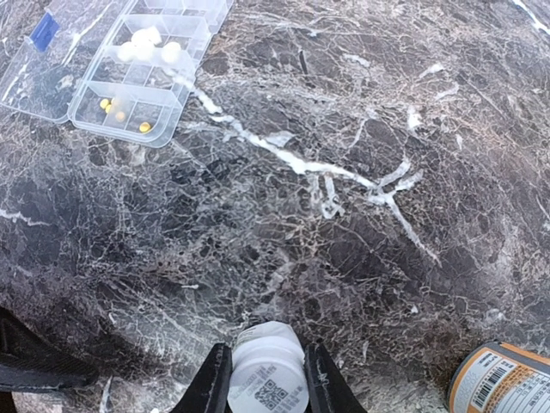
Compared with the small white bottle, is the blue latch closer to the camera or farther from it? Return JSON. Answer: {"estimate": "farther"}
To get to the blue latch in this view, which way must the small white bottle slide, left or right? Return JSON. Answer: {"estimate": "left"}
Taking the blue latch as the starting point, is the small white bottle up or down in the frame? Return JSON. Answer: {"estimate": "down"}
